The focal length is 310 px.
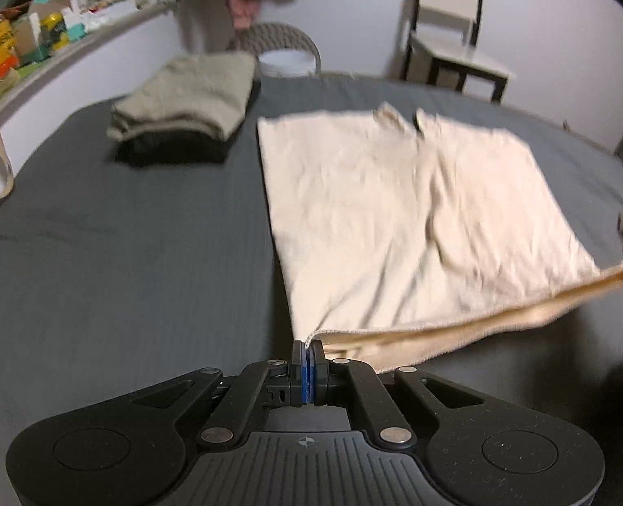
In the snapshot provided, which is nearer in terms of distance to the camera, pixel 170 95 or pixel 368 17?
pixel 170 95

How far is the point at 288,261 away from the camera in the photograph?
253mm

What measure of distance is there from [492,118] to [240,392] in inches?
23.65

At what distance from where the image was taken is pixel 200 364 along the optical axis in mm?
213

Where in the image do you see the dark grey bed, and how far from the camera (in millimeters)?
(123, 245), 274 millimeters

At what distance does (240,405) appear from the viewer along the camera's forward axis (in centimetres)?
7.1

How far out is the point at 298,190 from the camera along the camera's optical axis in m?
0.32

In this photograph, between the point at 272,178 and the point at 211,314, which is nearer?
the point at 211,314

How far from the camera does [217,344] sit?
0.734 ft

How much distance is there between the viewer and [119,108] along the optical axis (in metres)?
0.28

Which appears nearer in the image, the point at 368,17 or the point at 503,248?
the point at 503,248

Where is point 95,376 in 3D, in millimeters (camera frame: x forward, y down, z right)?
(196, 102, -185)

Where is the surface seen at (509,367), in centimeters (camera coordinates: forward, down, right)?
(21.4, 9.7, 17.6)

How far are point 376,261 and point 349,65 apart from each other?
5.229ft

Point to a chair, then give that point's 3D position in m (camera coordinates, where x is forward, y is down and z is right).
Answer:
(458,57), at (0.933, -0.795, 0.586)

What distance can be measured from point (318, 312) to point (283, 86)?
415 mm

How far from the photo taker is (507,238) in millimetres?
284

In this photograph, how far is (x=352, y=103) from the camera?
43.7cm

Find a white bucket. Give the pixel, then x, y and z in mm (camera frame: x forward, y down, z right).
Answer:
[286, 63], at (1103, -800, -99)

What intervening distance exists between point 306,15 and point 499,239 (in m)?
1.53
